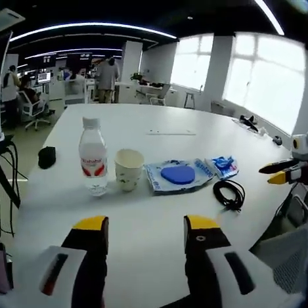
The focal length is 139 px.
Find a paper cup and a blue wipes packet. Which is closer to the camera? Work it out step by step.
Paper cup: pixel (129, 169), depth ~ 27.4 cm
Blue wipes packet: pixel (221, 165), depth ~ 44.8 cm
Compare the depths: 27.4 < 44.8
Closer to the camera: paper cup
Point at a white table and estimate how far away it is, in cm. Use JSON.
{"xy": [149, 121], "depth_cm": 78.1}
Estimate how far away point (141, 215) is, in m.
0.271
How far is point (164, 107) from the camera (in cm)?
117.2
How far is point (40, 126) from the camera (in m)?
2.223
